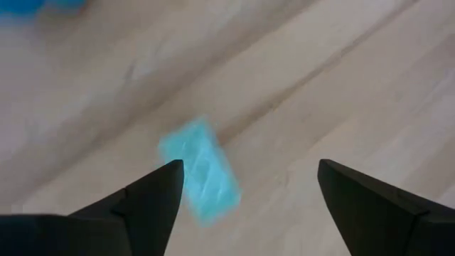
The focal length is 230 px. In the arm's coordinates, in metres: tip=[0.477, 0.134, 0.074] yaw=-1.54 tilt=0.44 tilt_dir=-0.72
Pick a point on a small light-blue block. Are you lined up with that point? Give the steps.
Small light-blue block: at (200, 176)
Going straight down, the gripper lands at: (220, 153)
Offset right in the picture: about -0.013 m
Offset up in the picture: about -0.016 m
Picture right, in the arm's axes = (cos(yaw), sin(yaw)) = (cos(-1.54), sin(-1.54)) = (0.031, -1.000)
Picture up, in the arm's axes = (-sin(yaw), cos(yaw)) = (1.000, 0.031)
Move = offset right * picture right + offset up * picture up = -0.013 * (0.031, -1.000) + (-0.016) * (1.000, 0.031) = (-0.016, 0.013) m
Target = tip + move = (0.477, 0.134) + (-0.016, 0.013) = (0.461, 0.147) m
Length of the move = sqrt((-0.016)^2 + 0.013^2) = 0.021 m
Lined up (within 0.02 m)? 0.021 >= 0.02, so no
